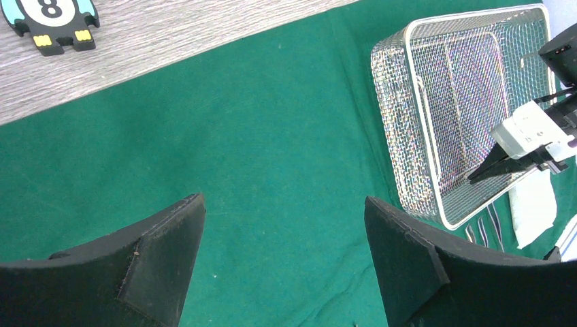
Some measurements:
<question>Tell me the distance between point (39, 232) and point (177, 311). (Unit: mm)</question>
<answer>approx. 178mm</answer>
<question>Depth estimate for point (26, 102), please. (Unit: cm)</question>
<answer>approx. 21.5cm</answer>
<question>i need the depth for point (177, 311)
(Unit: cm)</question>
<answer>approx. 11.3cm</answer>
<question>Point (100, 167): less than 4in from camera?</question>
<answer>nope</answer>
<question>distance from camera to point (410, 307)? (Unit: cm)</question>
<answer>approx. 9.3cm</answer>
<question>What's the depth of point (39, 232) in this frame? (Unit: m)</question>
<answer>approx. 0.218m</answer>
